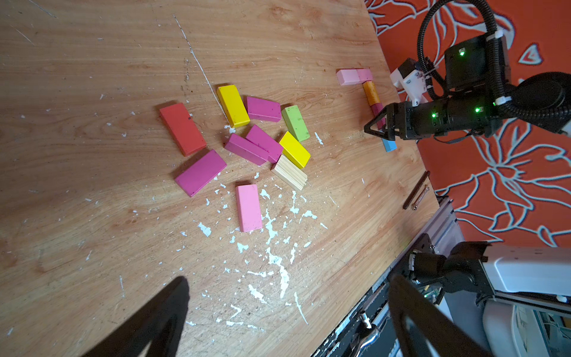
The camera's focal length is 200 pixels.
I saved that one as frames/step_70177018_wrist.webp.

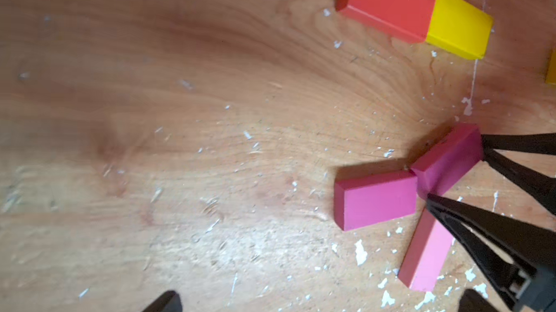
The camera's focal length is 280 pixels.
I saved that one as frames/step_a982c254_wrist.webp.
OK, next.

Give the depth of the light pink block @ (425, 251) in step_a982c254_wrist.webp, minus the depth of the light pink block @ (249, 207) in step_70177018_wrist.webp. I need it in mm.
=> -63 mm
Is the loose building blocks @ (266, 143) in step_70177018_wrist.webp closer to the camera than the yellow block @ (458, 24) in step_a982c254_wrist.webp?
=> no
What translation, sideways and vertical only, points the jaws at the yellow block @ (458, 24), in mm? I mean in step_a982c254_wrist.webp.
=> right by 93 mm / up by 73 mm
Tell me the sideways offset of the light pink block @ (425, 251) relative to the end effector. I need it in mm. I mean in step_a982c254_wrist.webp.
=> right by 83 mm
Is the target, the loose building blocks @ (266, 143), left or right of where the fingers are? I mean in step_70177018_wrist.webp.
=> left
